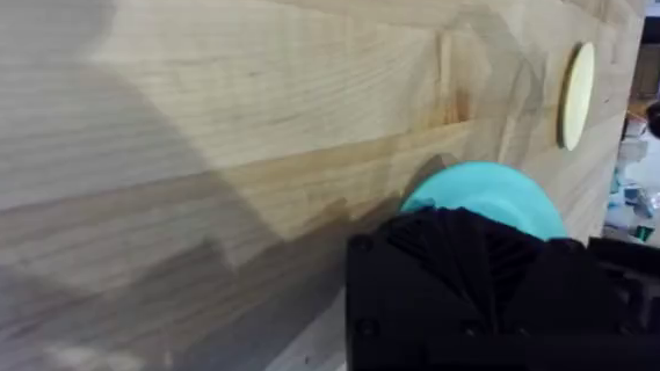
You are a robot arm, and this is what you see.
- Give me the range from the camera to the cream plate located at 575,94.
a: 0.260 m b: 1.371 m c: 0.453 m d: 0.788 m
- c
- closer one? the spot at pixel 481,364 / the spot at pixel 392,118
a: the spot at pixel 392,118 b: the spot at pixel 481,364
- b
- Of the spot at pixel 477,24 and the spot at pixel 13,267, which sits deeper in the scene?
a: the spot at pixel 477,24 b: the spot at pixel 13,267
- a
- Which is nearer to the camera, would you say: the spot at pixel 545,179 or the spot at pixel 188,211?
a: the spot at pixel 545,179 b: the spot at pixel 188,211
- b
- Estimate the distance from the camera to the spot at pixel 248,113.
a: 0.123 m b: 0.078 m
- a
